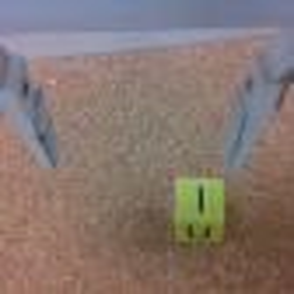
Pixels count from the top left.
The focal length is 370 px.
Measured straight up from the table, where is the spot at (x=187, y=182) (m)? 0.035 metres
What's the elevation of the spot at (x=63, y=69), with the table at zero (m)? 0.000 metres
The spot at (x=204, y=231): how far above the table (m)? 0.018 metres
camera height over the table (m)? 0.263 metres
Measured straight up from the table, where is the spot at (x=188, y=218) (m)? 0.033 metres
